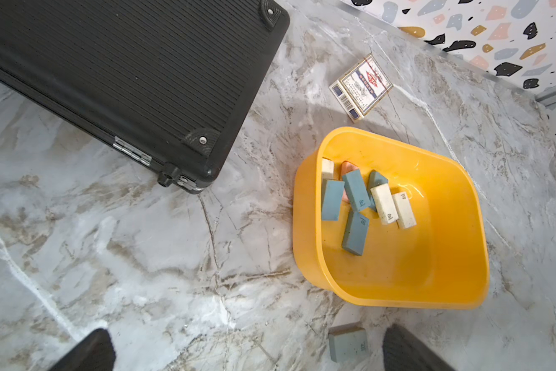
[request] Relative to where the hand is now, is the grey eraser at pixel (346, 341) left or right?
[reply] right
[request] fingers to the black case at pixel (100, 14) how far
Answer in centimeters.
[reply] 24.7 cm
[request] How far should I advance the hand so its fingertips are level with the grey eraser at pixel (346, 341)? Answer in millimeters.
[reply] 133 mm
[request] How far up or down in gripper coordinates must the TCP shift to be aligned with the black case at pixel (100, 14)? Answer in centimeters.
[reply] up 9.6 cm
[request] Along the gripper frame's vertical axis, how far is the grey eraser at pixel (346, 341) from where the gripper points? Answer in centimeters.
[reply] down 19.0 cm
